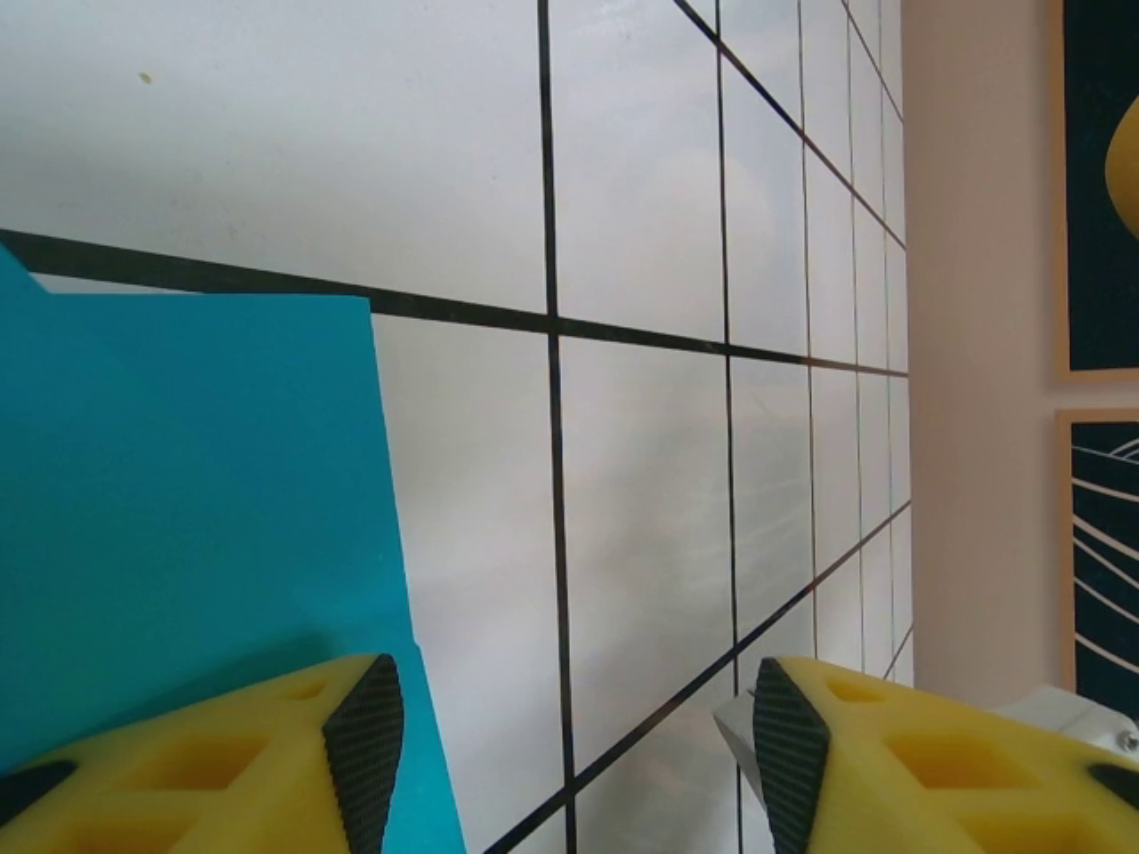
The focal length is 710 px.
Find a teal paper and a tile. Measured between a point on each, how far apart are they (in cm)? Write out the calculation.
Teal paper: pixel (200, 529), depth ≈ 8.5 cm
Tile: pixel (643, 408), depth ≈ 18.2 cm
Difference across the image ≈ 6.7 cm
Depth difference = 18.2 - 8.5 = 9.7 cm
Total distance = sqrt(difference across the image^2 + depth difference^2) = sqrt(6.7^2 + 9.7^2) = 11.8 cm
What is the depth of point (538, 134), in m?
0.145
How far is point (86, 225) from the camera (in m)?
0.076
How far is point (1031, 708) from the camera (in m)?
0.124
